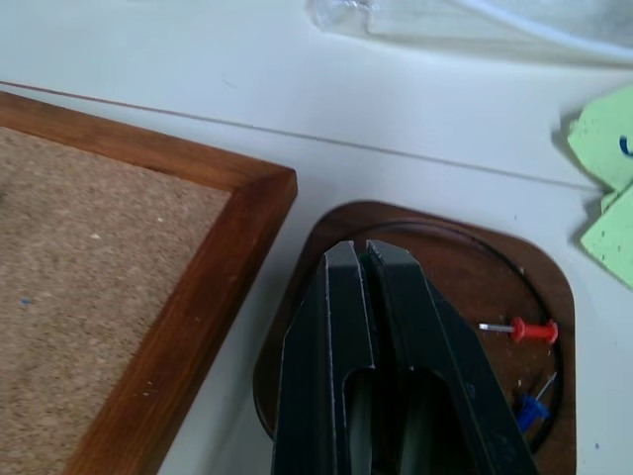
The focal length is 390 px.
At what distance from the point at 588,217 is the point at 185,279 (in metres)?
0.16

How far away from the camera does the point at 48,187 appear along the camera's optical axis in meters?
0.16

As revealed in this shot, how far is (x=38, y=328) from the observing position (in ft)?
0.41

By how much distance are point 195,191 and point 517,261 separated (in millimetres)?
126

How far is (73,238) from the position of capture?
144mm

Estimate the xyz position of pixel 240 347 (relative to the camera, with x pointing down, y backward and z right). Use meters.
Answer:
(0.036, -0.127, -0.023)

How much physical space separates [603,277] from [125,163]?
197mm

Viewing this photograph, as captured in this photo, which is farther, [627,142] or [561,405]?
[627,142]

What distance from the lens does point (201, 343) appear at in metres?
0.12

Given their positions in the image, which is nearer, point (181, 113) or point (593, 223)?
point (593, 223)

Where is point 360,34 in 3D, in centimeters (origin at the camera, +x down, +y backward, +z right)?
(-11.9, -22.8, 2.9)

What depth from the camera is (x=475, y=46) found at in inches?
8.49

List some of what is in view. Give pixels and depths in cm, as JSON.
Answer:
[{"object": "tray", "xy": [439, 273], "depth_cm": 14.0}, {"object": "blue pushpin", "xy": [530, 410], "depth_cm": 11.4}, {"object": "red pushpin", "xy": [532, 330], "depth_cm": 12.7}]

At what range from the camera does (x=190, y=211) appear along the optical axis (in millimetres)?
152

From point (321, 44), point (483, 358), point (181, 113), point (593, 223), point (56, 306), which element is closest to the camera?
point (483, 358)

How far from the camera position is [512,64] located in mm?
217

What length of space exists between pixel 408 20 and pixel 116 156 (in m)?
0.17

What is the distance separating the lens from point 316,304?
0.07 m
